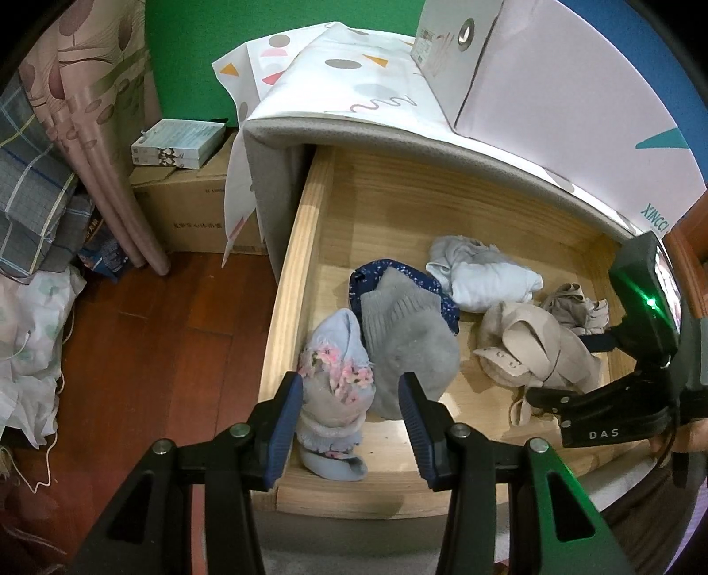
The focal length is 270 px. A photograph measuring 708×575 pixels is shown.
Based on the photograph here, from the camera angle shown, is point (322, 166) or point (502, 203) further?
point (502, 203)

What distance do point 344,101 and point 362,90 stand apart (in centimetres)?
2.8

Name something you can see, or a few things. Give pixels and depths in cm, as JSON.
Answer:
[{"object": "floral sock", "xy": [333, 380], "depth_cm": 14.7}]

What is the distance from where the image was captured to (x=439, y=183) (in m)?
0.27

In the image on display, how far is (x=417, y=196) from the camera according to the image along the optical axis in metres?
0.29

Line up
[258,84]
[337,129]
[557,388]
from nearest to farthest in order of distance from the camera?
[337,129]
[557,388]
[258,84]

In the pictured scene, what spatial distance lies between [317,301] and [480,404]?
17.4 centimetres

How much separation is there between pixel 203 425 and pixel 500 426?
0.53 meters

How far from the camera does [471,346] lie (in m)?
0.24

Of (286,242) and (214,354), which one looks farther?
(214,354)

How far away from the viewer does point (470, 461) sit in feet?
0.20

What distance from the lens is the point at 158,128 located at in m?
0.41

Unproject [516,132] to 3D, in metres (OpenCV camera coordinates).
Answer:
(0.104, -0.107, 0.121)

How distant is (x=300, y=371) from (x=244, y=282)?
49.9cm

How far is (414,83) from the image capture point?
0.17 metres

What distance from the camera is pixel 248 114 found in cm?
31.0

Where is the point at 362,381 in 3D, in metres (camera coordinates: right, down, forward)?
(0.008, 0.048, 0.164)

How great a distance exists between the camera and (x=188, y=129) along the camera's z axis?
0.43 m
